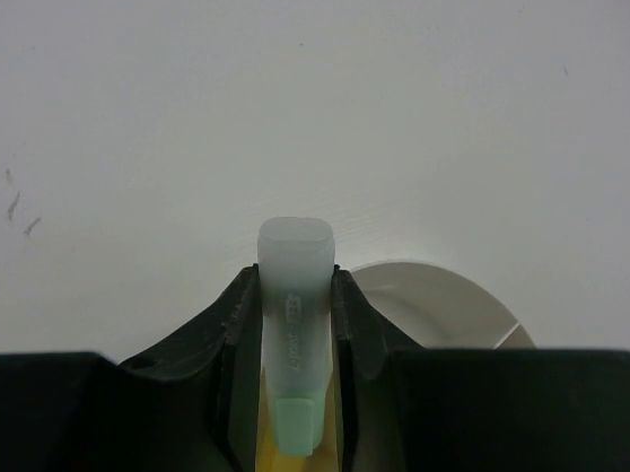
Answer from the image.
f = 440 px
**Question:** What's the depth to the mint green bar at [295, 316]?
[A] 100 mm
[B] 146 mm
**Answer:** [B] 146 mm

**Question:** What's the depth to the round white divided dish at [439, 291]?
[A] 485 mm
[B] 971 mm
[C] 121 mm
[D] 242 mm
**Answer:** [D] 242 mm

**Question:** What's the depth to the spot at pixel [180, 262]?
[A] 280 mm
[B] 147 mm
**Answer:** [A] 280 mm

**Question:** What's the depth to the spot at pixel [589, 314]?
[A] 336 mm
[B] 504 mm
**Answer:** [A] 336 mm

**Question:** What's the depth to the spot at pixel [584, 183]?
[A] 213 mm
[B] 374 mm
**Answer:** [B] 374 mm

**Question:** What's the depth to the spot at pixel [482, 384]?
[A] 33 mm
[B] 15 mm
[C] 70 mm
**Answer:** [A] 33 mm

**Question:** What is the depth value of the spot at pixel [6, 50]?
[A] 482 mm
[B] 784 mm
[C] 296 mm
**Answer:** [C] 296 mm

